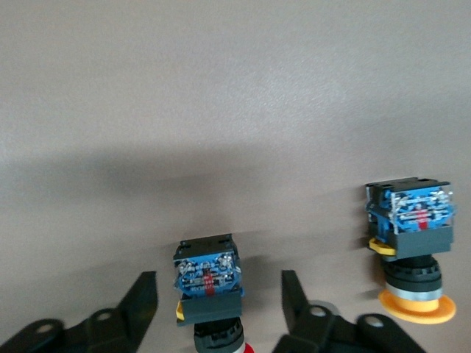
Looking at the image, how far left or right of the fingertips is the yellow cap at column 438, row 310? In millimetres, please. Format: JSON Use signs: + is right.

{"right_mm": 121}

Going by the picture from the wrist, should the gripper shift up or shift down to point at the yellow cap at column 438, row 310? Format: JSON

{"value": "down"}

